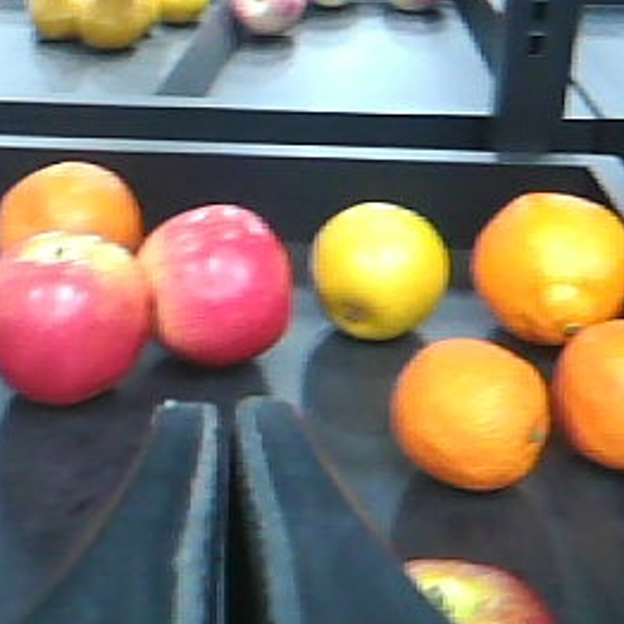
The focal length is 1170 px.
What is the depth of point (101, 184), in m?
0.758
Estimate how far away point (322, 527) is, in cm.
9.1
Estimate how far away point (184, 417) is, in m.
0.116
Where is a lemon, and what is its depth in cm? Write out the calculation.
Position in the image: (379, 263)
Endpoints: (350, 209), (411, 330)
Size in pixels = √((411 - 350)² + (330 - 209)²) = 136 px
Physical size ≈ 8.2 cm
Depth = focal length · physical size / size in pixels = 1170 · 8.2 / 136 = 70.5 cm
